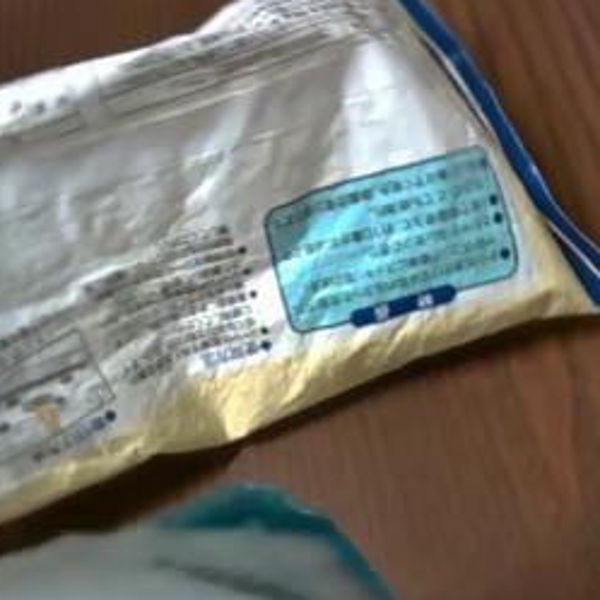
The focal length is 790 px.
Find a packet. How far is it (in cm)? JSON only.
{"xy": [75, 268], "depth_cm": 17.1}
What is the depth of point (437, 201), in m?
0.183
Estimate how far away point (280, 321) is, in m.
0.192
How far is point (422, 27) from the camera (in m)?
0.192
